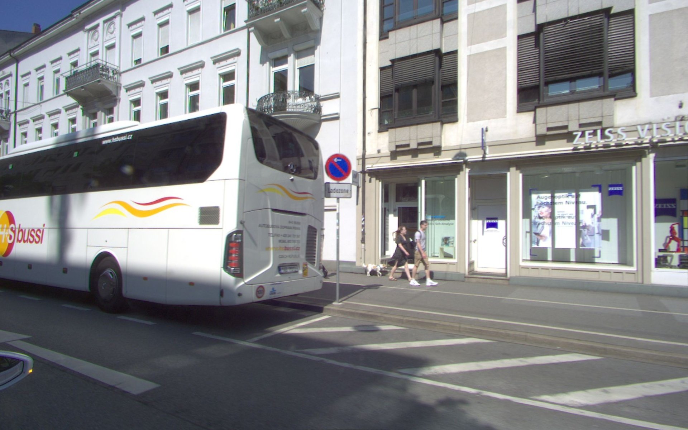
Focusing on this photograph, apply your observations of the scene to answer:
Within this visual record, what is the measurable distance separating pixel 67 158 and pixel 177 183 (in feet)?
12.8

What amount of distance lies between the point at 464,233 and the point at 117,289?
29.8 feet

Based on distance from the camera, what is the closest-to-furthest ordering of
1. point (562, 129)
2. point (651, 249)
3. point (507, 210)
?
1. point (651, 249)
2. point (562, 129)
3. point (507, 210)

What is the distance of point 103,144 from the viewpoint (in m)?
6.98

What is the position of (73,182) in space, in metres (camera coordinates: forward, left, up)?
(7.35, 5.65, 0.78)

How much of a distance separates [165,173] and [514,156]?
9.08 m

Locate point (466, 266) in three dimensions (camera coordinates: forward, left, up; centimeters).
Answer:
(1089, -378, -133)

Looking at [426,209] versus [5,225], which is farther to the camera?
[426,209]

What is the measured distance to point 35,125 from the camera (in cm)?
2619

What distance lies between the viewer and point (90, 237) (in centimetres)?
688

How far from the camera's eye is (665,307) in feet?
24.8

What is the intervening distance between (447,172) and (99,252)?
9427mm

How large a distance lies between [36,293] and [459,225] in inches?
450

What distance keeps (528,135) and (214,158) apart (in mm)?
8973

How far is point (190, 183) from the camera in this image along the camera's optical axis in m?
5.60

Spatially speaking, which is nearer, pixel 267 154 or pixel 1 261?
pixel 267 154

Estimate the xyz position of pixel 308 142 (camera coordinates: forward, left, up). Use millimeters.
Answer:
(6806, 698, 1472)

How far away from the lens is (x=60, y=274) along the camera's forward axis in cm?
737

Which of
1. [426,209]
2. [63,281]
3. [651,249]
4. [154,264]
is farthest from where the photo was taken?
[426,209]

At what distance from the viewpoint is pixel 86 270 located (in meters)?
6.89

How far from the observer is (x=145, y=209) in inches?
241

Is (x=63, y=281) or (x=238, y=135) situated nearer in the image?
(x=238, y=135)

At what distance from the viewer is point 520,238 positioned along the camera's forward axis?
33.6 feet
